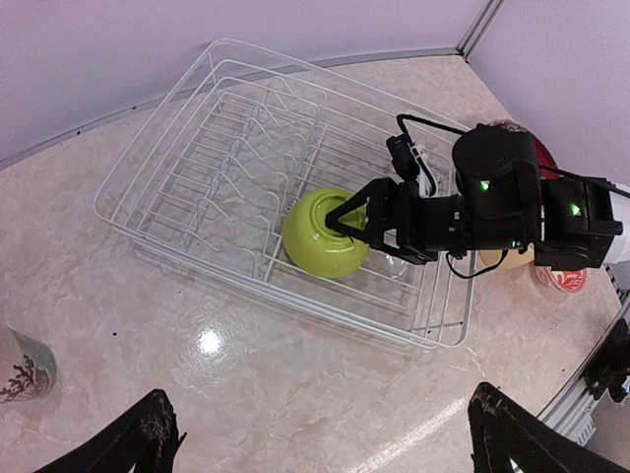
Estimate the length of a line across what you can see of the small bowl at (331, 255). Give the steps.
Physical size ≈ 10.2 cm
Edges: (309, 193), (336, 278)
Size in pixels = √((336 - 309)² + (278 - 193)²) = 89 px
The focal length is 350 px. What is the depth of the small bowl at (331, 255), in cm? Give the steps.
Depth = focal length · physical size / size in pixels = 350 · 10.2 / 89 = 40.1 cm
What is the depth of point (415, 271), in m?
0.467
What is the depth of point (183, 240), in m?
0.422
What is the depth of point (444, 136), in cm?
59.0
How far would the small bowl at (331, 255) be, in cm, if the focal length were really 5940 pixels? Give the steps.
Depth = focal length · physical size / size in pixels = 5940 · 10.2 / 89 = 680.8 cm
